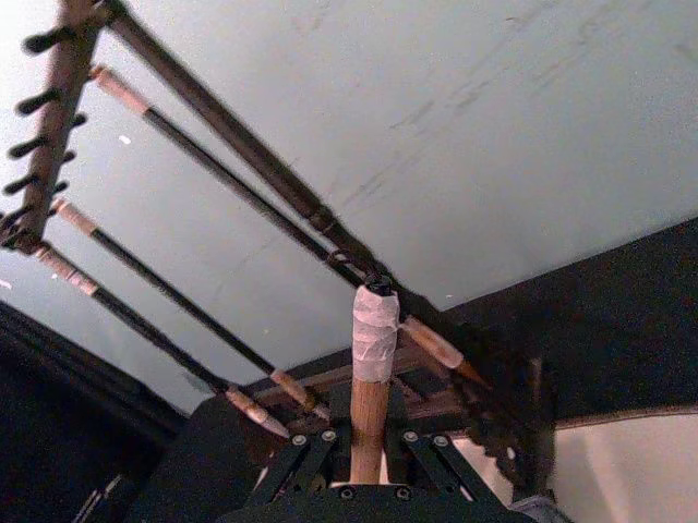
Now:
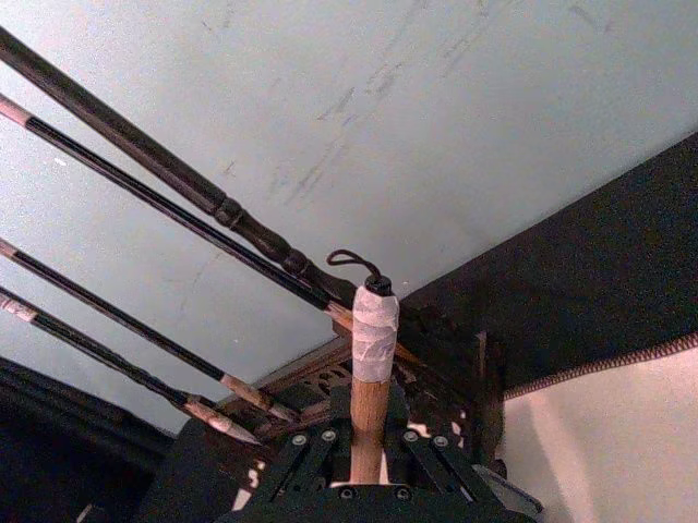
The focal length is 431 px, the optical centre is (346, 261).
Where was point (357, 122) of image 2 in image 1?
[430, 135]
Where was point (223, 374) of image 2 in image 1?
[273, 369]
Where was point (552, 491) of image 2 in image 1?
out of view
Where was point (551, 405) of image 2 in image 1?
[607, 442]
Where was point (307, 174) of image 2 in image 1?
[369, 180]
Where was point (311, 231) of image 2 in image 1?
[363, 235]
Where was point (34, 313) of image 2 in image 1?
[95, 286]
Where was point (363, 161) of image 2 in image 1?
[429, 173]
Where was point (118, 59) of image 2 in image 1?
[202, 48]
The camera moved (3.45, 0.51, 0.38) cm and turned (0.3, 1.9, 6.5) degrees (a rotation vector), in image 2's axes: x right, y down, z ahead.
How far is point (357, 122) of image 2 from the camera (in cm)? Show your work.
Match in image 1: (430, 135)
Lens distortion: small
With the camera's turn undone = (430, 135) rotated by (-0.3, -1.9, -6.5) degrees = (401, 130)
Parallax in x = 401 − 357 = 44 px
Pixels from centre = 401 − 346 = 55 px
Depth = (focal length × move right − pixels from centre × move ahead) ÷ parallax = (431 × 3.45 − 55 × 0.38) ÷ 44 = (1486.95 − 20.9) ÷ 44 = 1466.05 ÷ 44 = 33.3 cm
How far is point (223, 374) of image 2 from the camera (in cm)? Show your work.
Match in image 1: (273, 369)
Lens distortion: small
With the camera's turn undone = (273, 369) rotated by (-0.3, -1.9, -6.5) degrees = (271, 380)
Parallax in x = 271 − 223 = 48 px
Pixels from centre = 271 − 346 = -75 px
Depth = (focal length × move right − pixels from centre × move ahead) ÷ parallax = (431 × 3.45 − (-75) × 0.38) ÷ 48 = (1486.95 − (-28.5)) ÷ 48 = 1515.45 ÷ 48 = 31.6 cm
